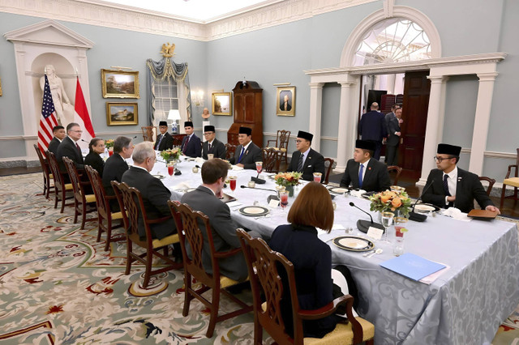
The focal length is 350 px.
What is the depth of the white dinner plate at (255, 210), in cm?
315.2
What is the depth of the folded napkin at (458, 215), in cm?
301.6
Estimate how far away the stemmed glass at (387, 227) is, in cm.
236.7
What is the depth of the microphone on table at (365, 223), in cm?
272.0
